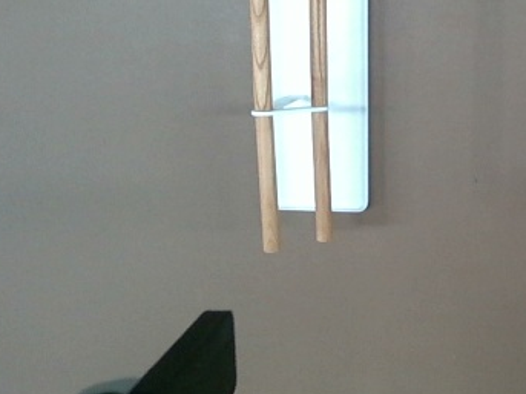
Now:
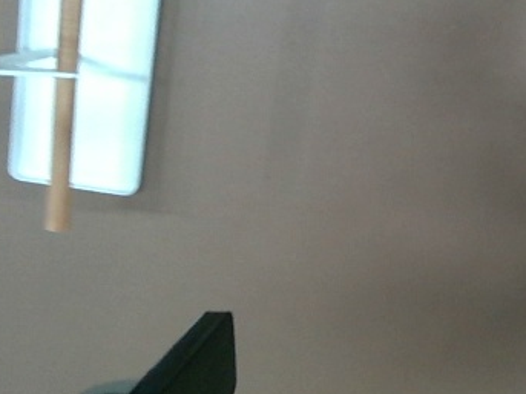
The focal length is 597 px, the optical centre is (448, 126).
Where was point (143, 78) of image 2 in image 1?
[362, 109]
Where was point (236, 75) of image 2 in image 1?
[438, 94]
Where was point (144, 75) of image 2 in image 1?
[363, 106]
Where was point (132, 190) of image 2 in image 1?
[363, 207]
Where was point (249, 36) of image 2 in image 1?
[444, 58]
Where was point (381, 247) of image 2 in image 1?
out of view
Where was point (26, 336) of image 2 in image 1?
[293, 343]
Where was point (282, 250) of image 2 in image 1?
[496, 245]
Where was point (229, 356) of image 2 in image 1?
on the gripper
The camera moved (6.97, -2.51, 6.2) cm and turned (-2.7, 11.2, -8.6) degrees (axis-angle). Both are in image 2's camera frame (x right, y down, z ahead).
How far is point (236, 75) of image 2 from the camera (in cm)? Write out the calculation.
Match in image 1: (438, 94)
Lens distortion: small
With the camera's turn undone = (438, 94) rotated by (2.7, -11.2, 8.6) degrees = (327, 55)
Disparity in x = 327 − 236 = 91 px
Pixels from centre = 327 − 448 = -121 px
Depth = (focal length × move right − pixels from centre × move ahead) ÷ disparity = (597 × 6.97 − (-121) × 6.2) ÷ 91 = (4161.09 − (-750.2)) ÷ 91 = 4911.29 ÷ 91 = 54.0 cm
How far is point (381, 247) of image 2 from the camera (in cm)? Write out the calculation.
Match in image 1: out of view, so can't triangulate
Depth by eye ≈ 58.4 cm
